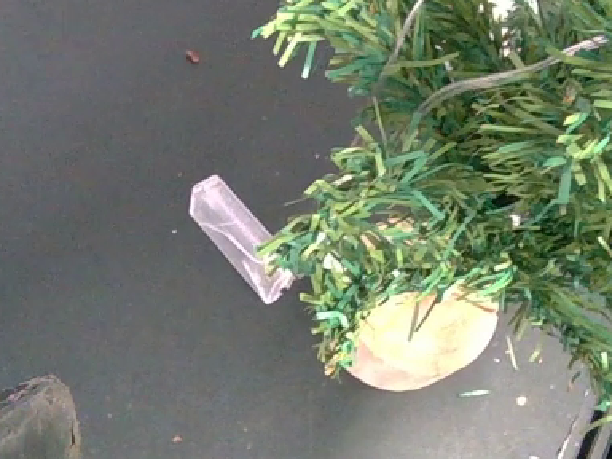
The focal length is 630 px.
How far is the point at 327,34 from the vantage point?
173 mm

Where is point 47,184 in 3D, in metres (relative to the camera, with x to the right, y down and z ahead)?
(-0.150, -0.027, 0.380)

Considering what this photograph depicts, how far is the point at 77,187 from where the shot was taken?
38.3cm

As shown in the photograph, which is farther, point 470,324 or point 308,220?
point 470,324

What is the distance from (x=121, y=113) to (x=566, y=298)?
29.5cm

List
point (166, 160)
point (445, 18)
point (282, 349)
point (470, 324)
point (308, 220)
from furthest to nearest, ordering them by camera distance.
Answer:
1. point (166, 160)
2. point (282, 349)
3. point (470, 324)
4. point (445, 18)
5. point (308, 220)

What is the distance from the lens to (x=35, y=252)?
363 millimetres

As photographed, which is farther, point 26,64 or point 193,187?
point 26,64

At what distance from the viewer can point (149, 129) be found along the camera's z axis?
409 millimetres

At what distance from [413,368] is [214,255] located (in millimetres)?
136

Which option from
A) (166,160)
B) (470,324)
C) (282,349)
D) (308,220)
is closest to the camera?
(308,220)

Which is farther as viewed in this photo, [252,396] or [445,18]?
[252,396]

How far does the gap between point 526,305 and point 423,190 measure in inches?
3.91

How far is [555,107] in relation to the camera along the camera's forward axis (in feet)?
0.43

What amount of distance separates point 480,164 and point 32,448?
14.4 centimetres

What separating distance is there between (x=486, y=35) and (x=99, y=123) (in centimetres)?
27.1

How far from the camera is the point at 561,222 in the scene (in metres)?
0.22

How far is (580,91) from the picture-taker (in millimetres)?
123

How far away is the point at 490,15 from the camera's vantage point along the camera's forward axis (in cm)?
21.0

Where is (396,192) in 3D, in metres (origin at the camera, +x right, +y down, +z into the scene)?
(0.026, -0.011, 0.177)

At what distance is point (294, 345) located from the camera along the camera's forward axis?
373mm

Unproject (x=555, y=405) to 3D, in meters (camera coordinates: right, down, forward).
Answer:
(0.160, 0.113, 0.394)
